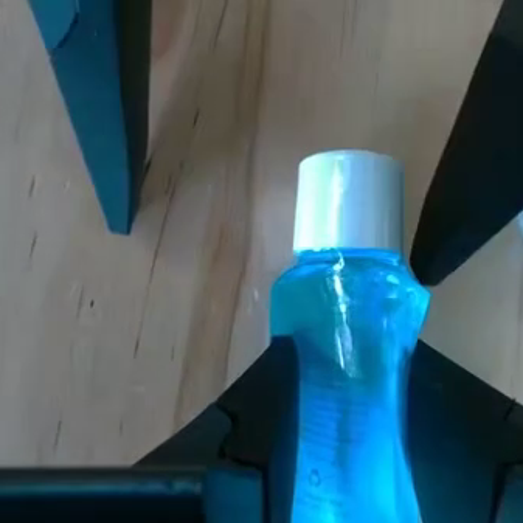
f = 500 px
Question: lateral offset of the blue tube seen at (340, 404) from the gripper fingers?
Answer: That's 0.2 cm to the left.

Question: Can you tell how far the blue tube seen at (340, 404) is from the camera?
Answer: The camera is 9.1 cm from the blue tube seen at (340, 404).

